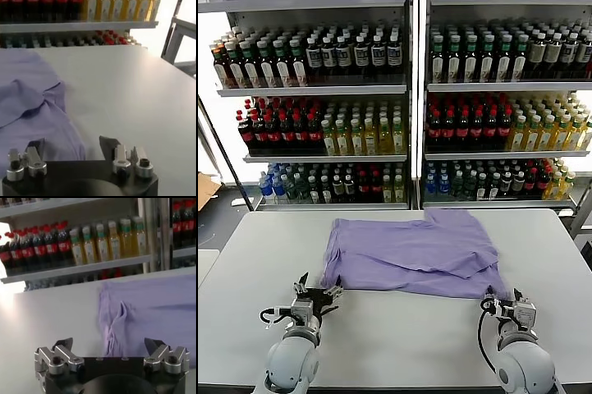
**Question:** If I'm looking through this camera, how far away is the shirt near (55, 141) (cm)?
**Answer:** 22.1

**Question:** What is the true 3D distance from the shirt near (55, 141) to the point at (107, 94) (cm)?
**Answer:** 13.9

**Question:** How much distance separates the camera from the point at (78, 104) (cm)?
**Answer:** 29.4

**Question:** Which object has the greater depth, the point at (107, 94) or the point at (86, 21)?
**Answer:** point at (86, 21)

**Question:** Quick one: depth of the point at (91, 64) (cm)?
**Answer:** 42.1

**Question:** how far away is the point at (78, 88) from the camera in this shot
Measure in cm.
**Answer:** 33.5

